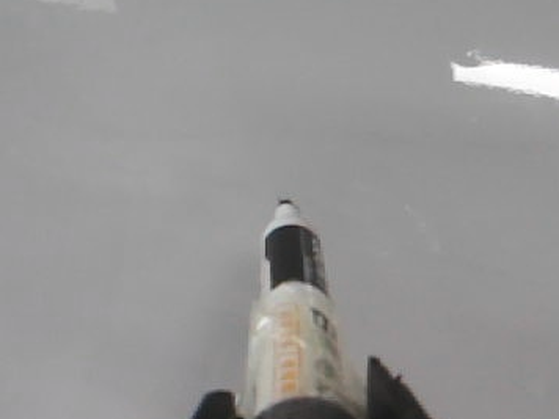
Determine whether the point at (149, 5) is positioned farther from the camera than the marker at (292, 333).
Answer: Yes
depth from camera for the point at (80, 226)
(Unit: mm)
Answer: About 256 mm
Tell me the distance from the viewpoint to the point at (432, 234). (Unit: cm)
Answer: About 22.6 cm
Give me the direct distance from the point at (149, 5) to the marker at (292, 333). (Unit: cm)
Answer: About 14.3 cm
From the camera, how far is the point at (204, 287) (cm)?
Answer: About 24.5 cm
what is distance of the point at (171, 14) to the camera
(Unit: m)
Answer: About 0.243 m
